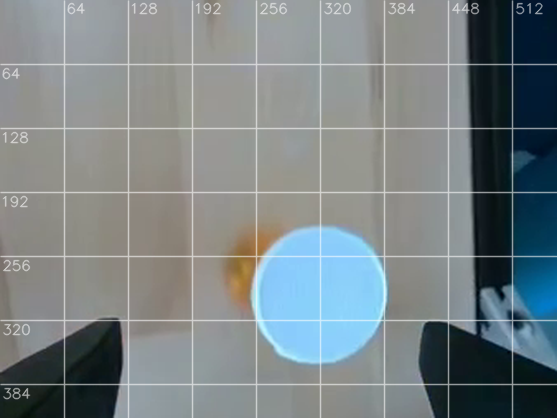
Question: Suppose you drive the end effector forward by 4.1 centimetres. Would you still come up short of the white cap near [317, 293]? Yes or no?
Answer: Yes

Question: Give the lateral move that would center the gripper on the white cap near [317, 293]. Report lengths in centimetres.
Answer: 1.9 centimetres right

